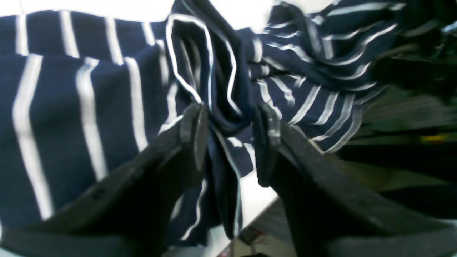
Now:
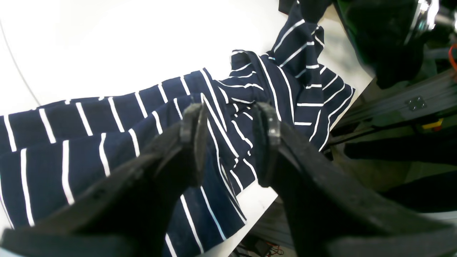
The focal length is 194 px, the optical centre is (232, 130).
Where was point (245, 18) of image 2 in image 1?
out of view
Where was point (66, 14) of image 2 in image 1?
out of view
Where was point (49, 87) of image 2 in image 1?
out of view
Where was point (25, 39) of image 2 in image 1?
out of view
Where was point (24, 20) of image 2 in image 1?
out of view
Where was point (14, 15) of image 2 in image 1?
out of view
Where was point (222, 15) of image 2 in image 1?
out of view
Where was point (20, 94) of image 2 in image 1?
out of view
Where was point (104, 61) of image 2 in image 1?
out of view
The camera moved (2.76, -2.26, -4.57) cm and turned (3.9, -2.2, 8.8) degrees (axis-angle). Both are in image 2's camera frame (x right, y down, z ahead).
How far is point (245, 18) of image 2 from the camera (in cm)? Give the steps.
Same point in image 1: out of view, so can't triangulate
Estimated depth ≈ 32.1 cm
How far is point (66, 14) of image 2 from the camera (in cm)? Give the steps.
Same point in image 1: out of view, so can't triangulate
Estimated depth ≈ 21.4 cm
